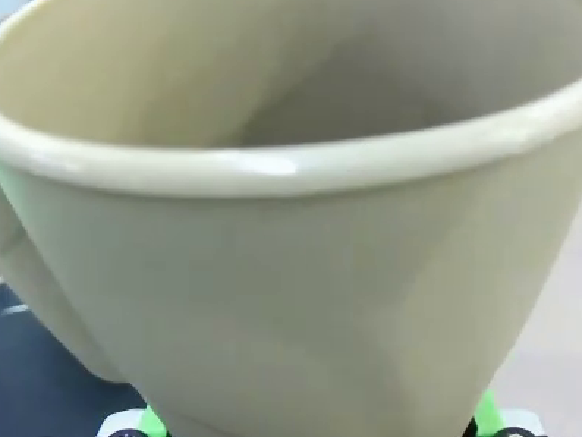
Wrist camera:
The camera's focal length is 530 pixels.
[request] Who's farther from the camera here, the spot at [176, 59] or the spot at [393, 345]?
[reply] the spot at [176, 59]
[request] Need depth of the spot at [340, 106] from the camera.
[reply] 0.115 m
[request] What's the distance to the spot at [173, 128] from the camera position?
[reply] 0.108 m
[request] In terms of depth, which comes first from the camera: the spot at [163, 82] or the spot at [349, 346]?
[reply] the spot at [349, 346]
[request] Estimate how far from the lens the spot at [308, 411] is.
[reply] 0.068 m
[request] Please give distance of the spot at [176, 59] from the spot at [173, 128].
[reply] 0.014 m
